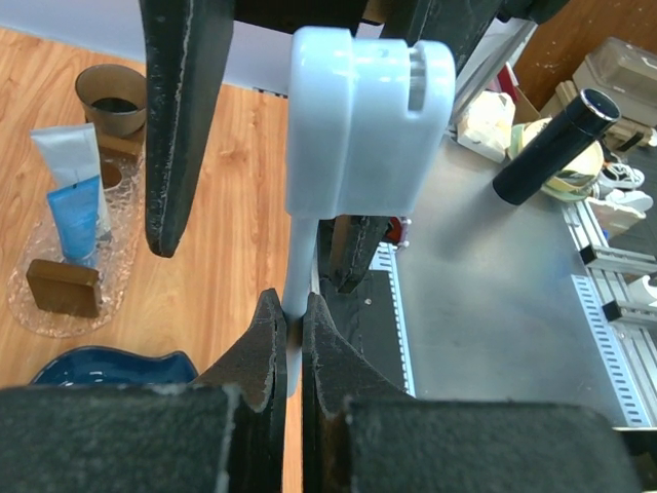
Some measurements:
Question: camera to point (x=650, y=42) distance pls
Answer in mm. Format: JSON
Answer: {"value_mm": 2218}

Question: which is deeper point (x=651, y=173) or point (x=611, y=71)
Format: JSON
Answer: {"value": "point (x=651, y=173)"}

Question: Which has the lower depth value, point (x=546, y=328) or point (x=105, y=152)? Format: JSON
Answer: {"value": "point (x=105, y=152)"}

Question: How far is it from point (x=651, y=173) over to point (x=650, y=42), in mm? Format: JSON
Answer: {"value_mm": 687}

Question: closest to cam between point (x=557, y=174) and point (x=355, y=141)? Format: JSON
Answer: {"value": "point (x=355, y=141)"}

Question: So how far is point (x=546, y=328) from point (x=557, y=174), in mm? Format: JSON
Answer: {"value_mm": 297}

